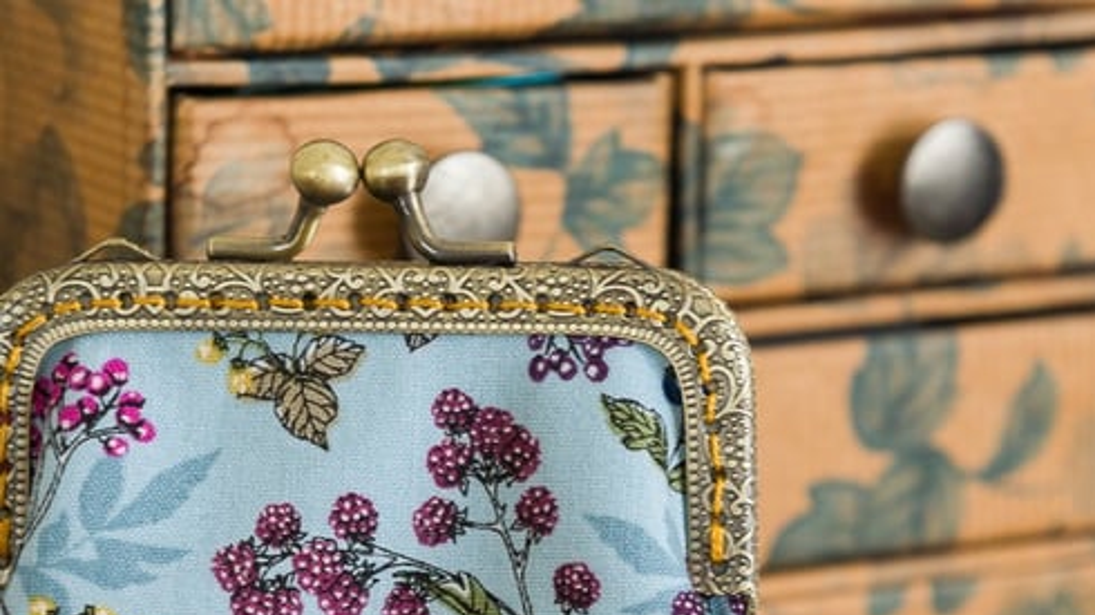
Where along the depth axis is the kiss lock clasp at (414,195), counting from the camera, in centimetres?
56.3 cm
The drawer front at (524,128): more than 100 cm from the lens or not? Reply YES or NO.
NO
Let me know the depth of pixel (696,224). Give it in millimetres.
648 mm
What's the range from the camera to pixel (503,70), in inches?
24.5 in
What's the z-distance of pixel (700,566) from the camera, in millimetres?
555 mm
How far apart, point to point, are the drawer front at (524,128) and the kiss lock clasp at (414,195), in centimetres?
6.8 cm
